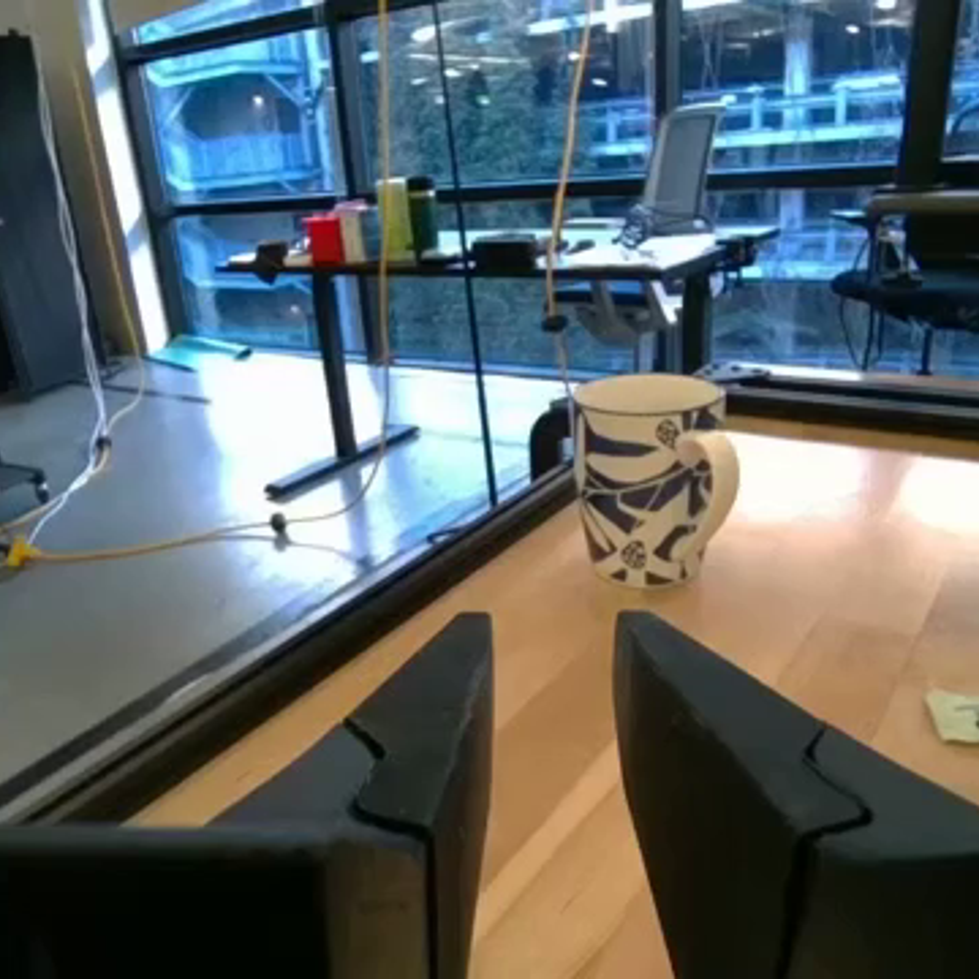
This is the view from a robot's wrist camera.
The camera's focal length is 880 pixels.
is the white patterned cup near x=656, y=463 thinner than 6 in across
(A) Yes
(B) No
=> A
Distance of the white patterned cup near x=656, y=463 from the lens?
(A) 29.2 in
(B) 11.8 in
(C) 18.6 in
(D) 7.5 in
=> C
